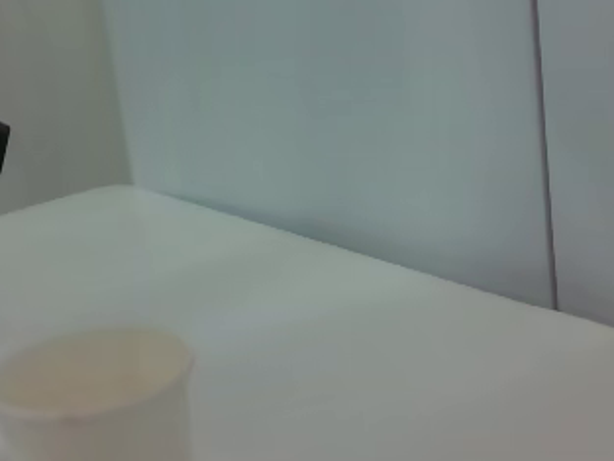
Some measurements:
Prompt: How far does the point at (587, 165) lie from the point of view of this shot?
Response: 0.570 meters.

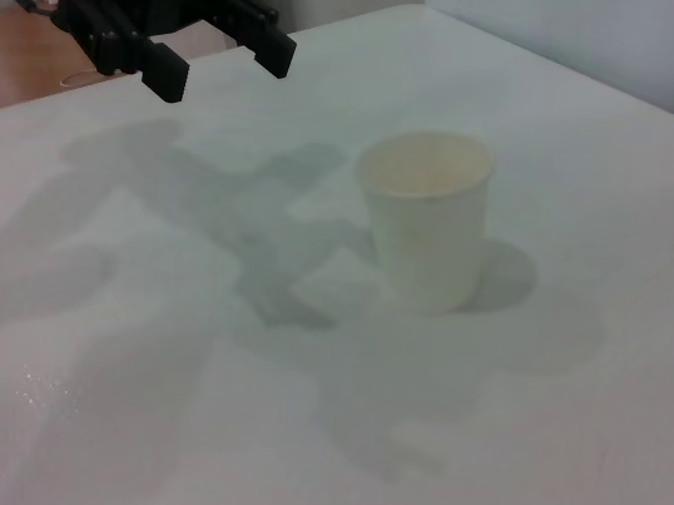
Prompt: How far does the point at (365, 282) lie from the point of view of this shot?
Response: 0.447 meters.

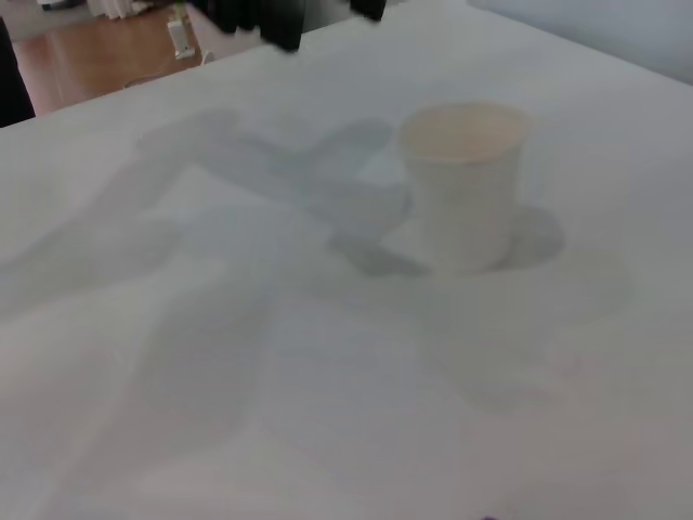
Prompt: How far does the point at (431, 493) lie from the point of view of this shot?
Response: 0.286 meters.

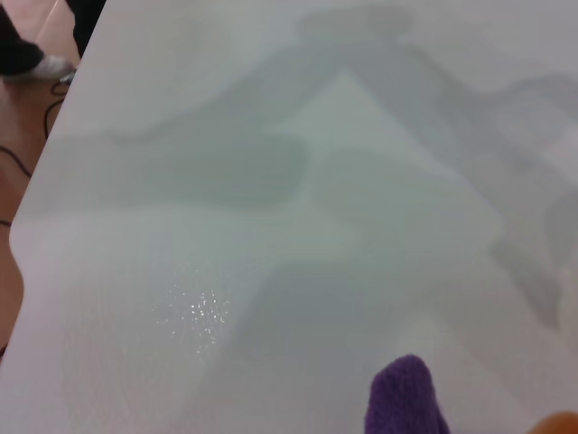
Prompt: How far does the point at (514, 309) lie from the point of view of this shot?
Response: 0.278 meters.

